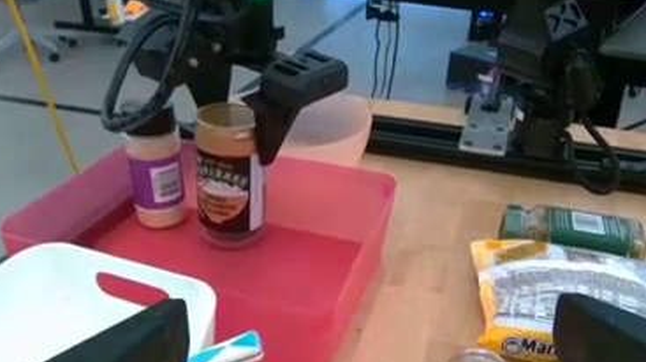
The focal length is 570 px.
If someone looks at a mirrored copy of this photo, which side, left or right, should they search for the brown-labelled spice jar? Right.
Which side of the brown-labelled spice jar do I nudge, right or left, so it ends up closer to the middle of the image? Left.
